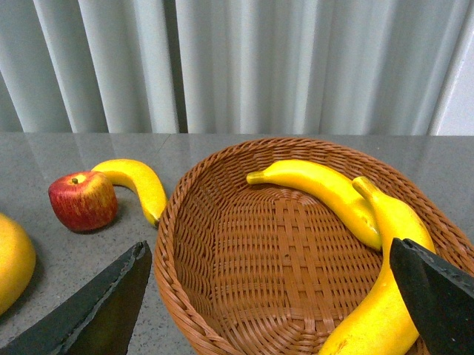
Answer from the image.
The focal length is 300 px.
Tell me how much farther the gripper must advance to line up with the brown wicker basket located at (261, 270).
[A] 6 cm [B] 12 cm
[B]
How would you describe where the long yellow banana located at (379, 328) is, relative to the fingers, on all three gripper axes?
[A] 8 cm left / 10 cm up / 4 cm forward [B] 8 cm right / 10 cm up / 4 cm forward [C] 8 cm right / 10 cm down / 4 cm forward [D] 8 cm left / 10 cm down / 4 cm forward
[C]
Test item: indicate whether the brown wicker basket is located left or right of the gripper.
[A] right [B] left
[A]
If the gripper moves 10 cm in the direction it points, is it still short of the apple, or not?
[A] Yes [B] No
[A]
For the brown wicker basket, give the up-or-down offset from the gripper's boresight in the wrist image.
[A] 14 cm up [B] 14 cm down
[B]
